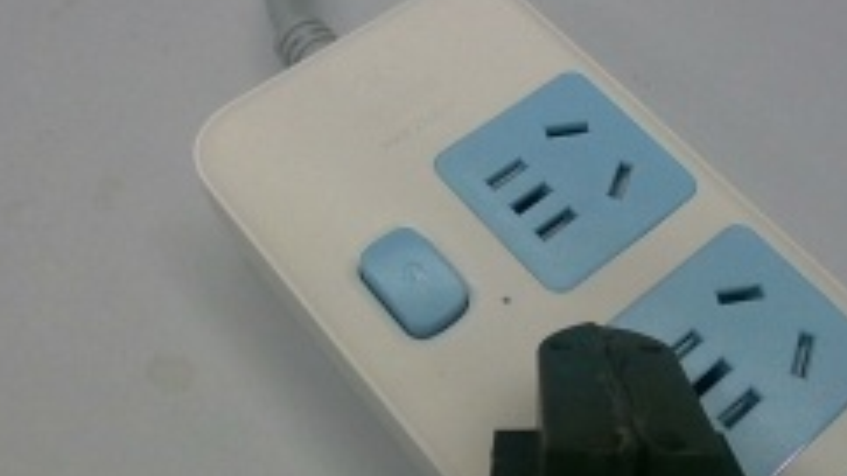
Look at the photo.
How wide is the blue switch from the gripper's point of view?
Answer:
1.2 centimeters
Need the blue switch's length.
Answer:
1.8 centimeters
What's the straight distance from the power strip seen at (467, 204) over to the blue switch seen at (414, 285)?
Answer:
1.8 centimeters
